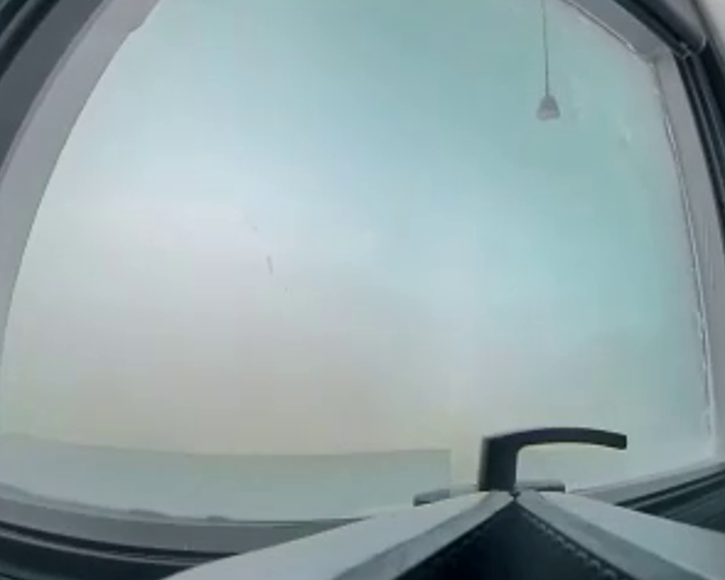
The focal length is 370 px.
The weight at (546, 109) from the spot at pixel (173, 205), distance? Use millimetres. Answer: 383
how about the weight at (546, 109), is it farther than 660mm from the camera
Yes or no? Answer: no
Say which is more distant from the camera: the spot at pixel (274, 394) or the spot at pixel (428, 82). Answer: spot at pixel (428, 82)
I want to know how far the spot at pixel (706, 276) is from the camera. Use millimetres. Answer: 372
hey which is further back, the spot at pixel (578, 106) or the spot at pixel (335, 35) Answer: spot at pixel (578, 106)
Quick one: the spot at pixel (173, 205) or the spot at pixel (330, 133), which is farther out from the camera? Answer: spot at pixel (330, 133)
